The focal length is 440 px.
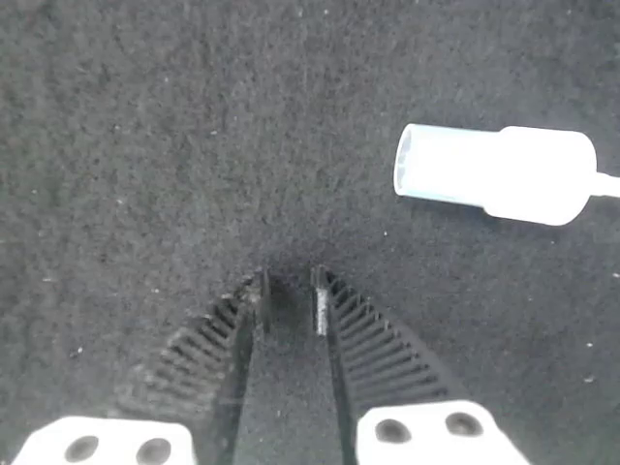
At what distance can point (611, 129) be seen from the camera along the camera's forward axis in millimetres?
120

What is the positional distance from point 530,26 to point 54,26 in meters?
0.122

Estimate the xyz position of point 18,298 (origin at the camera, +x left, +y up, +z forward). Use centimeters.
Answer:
(8.0, -2.0, 12.4)

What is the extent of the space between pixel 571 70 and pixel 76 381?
162 mm

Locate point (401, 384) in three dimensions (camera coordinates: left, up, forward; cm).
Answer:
(-1.9, -3.0, 8.5)

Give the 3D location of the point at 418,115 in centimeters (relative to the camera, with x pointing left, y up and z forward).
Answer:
(-3.0, 3.0, 11.7)

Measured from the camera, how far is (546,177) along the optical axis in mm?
105

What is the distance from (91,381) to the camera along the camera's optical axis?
0.416ft

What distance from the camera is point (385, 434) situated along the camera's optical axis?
0.246 feet

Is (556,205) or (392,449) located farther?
(556,205)

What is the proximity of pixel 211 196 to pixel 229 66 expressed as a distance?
1.34 inches

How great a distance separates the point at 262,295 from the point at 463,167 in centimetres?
6.1

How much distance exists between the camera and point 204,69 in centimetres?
11.2

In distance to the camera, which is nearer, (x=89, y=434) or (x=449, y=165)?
(x=89, y=434)

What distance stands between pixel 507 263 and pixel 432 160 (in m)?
0.041

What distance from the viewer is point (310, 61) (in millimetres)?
113

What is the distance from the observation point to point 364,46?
0.375 ft

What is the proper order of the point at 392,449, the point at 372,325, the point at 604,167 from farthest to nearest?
1. the point at 604,167
2. the point at 372,325
3. the point at 392,449

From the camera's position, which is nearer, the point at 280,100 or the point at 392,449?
the point at 392,449

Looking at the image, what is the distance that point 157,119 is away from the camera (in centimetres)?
11.5

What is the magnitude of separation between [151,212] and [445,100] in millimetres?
85

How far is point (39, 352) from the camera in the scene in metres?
0.127

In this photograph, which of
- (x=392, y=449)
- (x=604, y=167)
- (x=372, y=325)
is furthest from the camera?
(x=604, y=167)
